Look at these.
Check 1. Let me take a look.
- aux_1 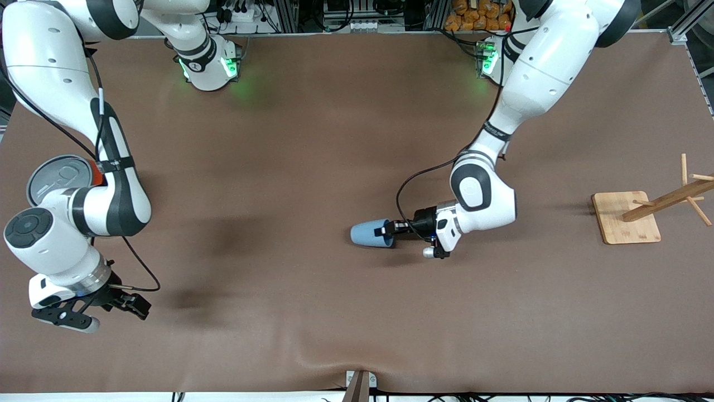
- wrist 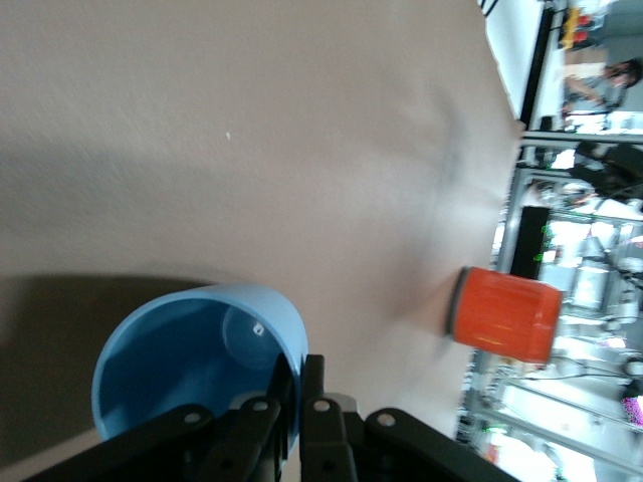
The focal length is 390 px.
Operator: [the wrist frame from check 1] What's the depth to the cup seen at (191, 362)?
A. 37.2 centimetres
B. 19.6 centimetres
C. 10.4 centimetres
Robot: B
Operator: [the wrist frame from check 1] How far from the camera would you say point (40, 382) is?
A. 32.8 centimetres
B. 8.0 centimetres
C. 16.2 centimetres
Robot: C
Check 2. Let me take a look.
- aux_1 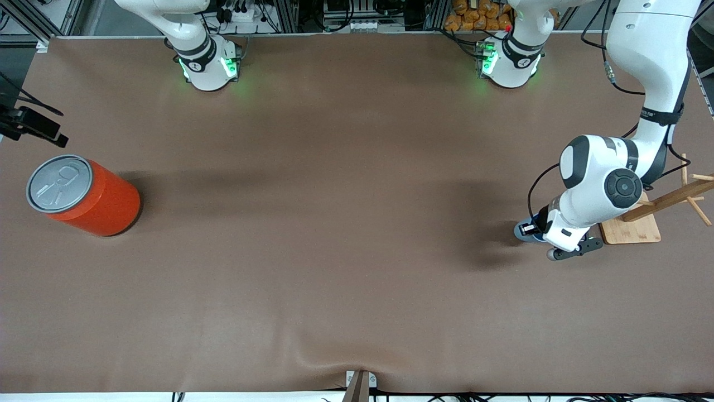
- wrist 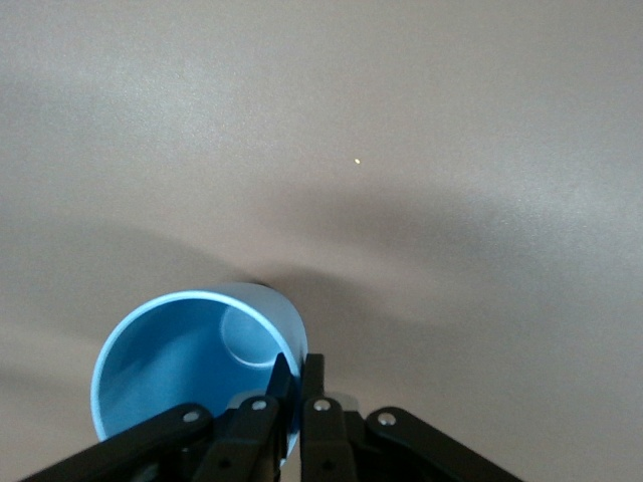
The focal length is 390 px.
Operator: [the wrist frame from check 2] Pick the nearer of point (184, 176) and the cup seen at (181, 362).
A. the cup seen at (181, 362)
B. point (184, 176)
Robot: A
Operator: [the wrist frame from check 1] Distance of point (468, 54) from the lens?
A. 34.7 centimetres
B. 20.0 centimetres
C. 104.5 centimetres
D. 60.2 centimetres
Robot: D
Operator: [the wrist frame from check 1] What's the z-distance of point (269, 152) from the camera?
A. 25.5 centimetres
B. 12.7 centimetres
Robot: A
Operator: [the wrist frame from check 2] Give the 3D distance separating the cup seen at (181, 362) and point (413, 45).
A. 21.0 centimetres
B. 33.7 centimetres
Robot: A
